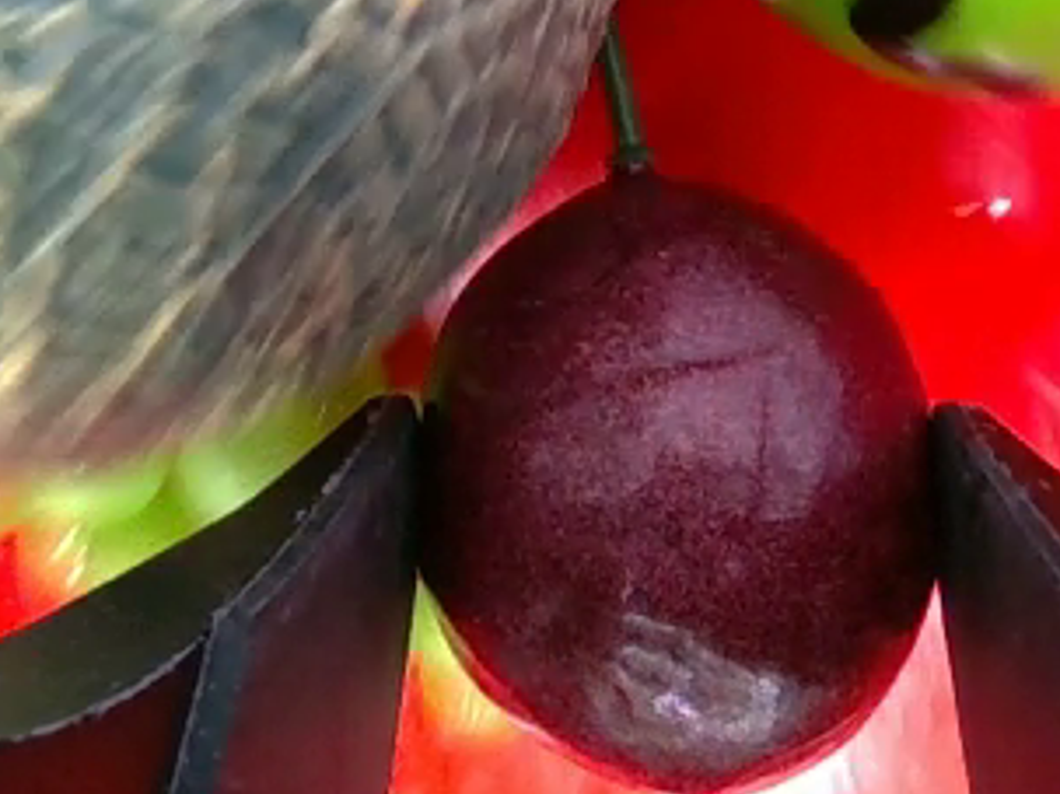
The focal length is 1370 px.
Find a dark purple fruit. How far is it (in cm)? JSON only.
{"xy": [676, 487], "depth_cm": 12.5}
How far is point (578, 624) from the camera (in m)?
0.13
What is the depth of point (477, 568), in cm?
13.1
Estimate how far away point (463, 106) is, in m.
0.10
